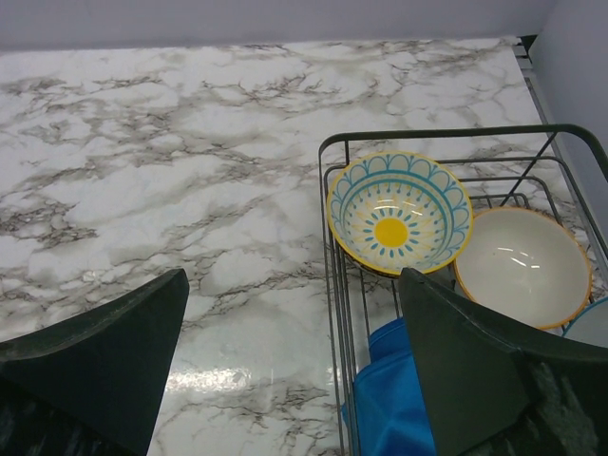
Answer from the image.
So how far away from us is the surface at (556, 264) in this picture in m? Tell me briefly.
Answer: Looks like 0.336 m.
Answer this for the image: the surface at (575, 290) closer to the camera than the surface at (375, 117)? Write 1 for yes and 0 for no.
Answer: 1
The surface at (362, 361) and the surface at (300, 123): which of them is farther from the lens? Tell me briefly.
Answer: The surface at (300, 123) lies farther out.
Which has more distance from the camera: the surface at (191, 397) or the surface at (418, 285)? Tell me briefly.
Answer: Probably the surface at (191, 397).
